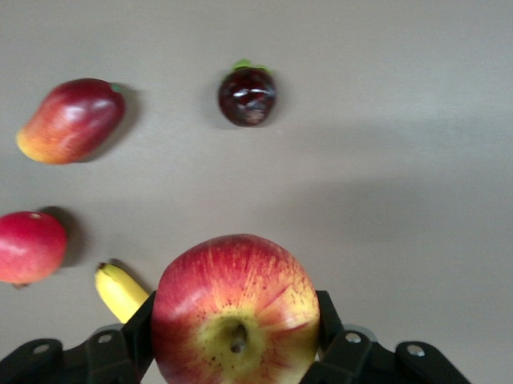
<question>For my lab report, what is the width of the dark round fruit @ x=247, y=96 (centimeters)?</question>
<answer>For the dark round fruit @ x=247, y=96, the width is 5.5 cm.</answer>
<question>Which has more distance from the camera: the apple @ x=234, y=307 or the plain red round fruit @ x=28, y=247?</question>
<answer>Of the pair the plain red round fruit @ x=28, y=247 and the apple @ x=234, y=307, the one farther out is the plain red round fruit.</answer>
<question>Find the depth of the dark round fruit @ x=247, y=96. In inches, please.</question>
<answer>The dark round fruit @ x=247, y=96 lies at roughly 11.8 in from the camera.</answer>
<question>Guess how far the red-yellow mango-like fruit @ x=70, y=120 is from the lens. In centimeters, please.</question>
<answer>The camera sees the red-yellow mango-like fruit @ x=70, y=120 at a depth of 30.1 cm.</answer>
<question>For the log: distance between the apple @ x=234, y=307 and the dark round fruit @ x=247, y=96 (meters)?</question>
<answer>As the crow flies, the apple @ x=234, y=307 to the dark round fruit @ x=247, y=96 is 0.231 m.</answer>
